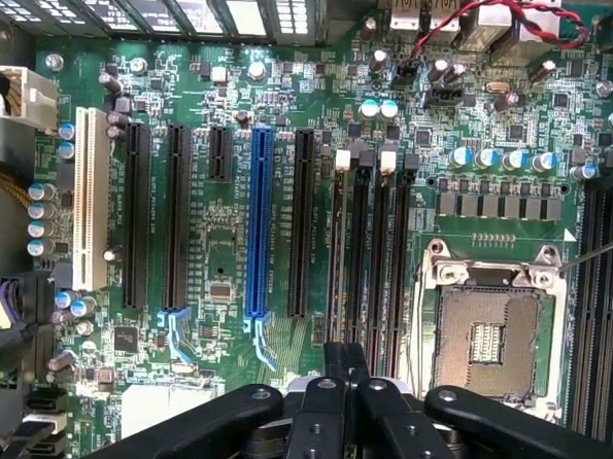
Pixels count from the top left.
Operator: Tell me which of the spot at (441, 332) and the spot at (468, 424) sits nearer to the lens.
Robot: spot at (468, 424)
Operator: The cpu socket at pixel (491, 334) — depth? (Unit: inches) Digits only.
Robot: 7.9
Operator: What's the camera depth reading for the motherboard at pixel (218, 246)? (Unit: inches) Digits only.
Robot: 8.0
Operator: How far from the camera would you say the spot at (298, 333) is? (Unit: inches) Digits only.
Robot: 8.0
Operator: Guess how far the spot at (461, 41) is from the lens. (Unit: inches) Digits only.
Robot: 7.5
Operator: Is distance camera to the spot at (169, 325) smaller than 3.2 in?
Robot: no
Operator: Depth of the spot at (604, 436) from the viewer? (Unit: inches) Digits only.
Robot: 7.9
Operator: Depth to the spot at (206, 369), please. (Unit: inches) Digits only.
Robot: 8.1
